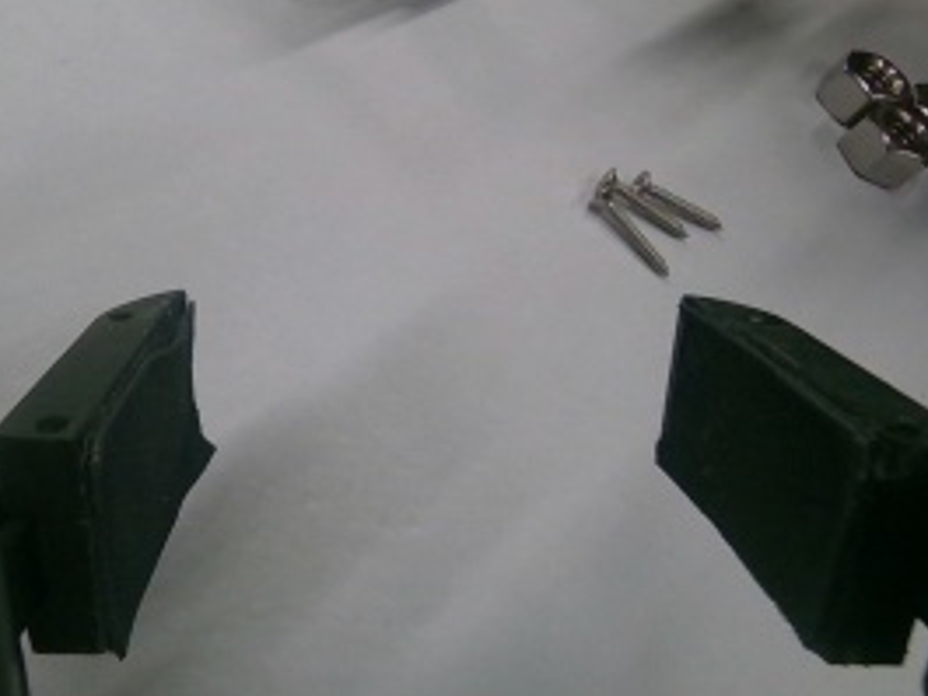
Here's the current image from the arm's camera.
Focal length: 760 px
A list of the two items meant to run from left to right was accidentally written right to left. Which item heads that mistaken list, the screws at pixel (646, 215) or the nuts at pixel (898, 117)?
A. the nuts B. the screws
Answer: A
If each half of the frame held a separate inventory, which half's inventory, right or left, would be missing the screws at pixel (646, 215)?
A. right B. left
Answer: B
